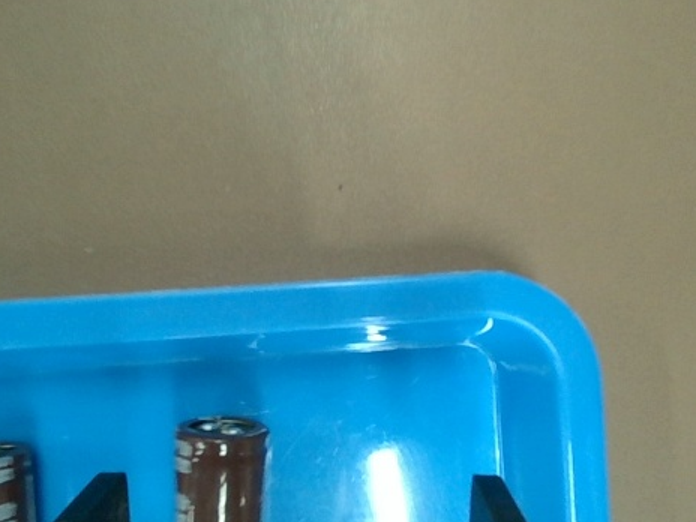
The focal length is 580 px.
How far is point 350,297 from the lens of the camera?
171 millimetres

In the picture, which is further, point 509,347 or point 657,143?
point 657,143

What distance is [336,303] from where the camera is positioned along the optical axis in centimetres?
17.1

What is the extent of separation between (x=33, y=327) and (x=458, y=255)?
0.139 m

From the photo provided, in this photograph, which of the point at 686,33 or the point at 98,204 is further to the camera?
the point at 686,33

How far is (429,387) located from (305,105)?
0.109 meters

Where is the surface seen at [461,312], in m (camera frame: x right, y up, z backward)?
(0.034, -0.016, -0.176)

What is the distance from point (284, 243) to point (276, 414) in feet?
0.196

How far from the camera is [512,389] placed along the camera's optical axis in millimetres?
200

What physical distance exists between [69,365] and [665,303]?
0.701 feet

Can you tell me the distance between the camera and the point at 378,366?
20.4 cm

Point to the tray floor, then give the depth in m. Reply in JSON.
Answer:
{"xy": [345, 372], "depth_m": 0.203}

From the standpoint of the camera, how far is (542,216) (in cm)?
21.3

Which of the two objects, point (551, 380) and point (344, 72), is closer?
point (551, 380)

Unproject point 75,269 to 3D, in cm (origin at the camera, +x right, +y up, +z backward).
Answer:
(-9.4, -0.3, -19.8)

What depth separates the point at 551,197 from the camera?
8.41 inches

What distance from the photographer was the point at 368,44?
0.211m

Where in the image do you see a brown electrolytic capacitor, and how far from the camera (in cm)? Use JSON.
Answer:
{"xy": [221, 519], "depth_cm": 16.9}

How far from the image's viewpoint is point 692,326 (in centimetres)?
21.6
